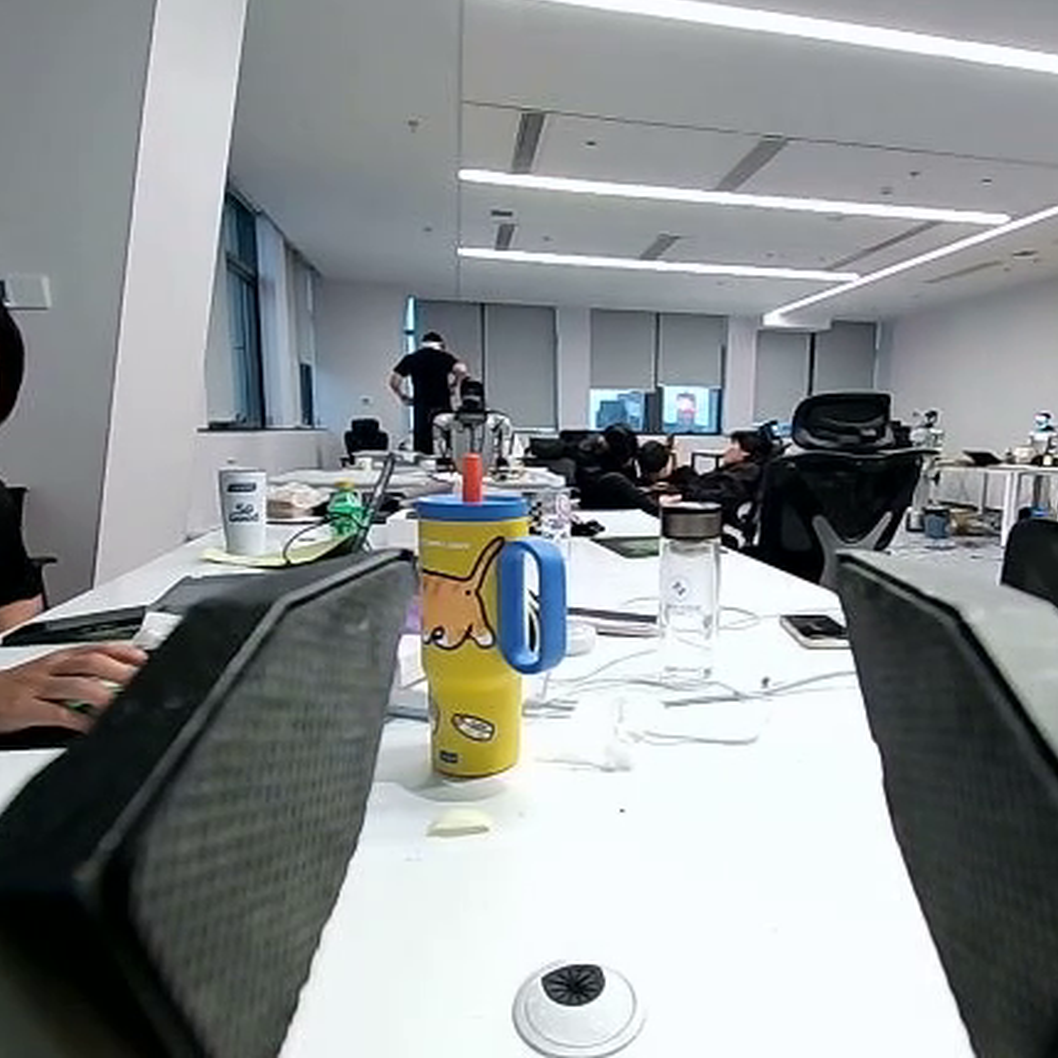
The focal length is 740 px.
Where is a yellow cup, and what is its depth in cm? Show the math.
Pixel: (478, 653)
Opposite edges: (489, 495), (499, 771)
Span in pixels = √((499 − 489)² + (771 − 495)²) = 276 px
True span ≈ 21.0 cm
Depth = focal length × true span / span in pixels = 740 × 21.0 / 276 = 56.3 cm
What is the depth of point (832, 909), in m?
0.411
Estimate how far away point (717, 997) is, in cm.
34.6
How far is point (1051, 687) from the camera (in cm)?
6.2
